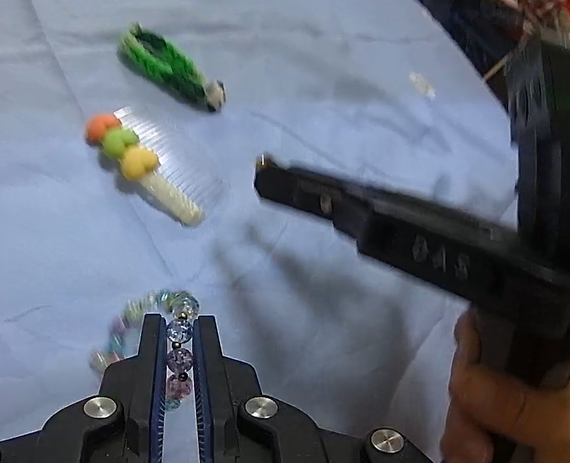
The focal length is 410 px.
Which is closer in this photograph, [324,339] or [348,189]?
[348,189]

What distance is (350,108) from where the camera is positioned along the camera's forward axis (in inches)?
15.02

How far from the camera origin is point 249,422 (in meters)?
0.07

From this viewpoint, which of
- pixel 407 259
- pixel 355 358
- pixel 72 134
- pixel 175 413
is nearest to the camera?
pixel 407 259

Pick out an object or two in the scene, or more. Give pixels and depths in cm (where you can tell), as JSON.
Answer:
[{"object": "comb", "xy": [153, 168], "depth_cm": 20.6}, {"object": "beaded bracelet", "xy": [176, 345]}]

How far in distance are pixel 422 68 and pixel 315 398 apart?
533 mm

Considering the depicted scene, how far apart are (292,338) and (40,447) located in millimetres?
167

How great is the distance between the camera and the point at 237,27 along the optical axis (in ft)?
1.15

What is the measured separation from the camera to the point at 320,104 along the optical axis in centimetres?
35.5

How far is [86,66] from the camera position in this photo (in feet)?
0.76

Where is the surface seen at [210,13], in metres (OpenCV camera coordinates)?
(-0.059, -0.201, 0.340)

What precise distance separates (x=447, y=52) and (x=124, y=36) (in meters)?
0.67

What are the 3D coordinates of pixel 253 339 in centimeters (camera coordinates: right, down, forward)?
(-1.5, 5.4, 20.3)

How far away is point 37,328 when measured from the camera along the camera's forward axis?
0.479 ft

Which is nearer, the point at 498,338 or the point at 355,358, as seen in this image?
the point at 498,338

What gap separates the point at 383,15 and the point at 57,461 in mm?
729

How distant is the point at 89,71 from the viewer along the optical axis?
0.23 meters

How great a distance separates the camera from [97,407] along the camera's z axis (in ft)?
0.23
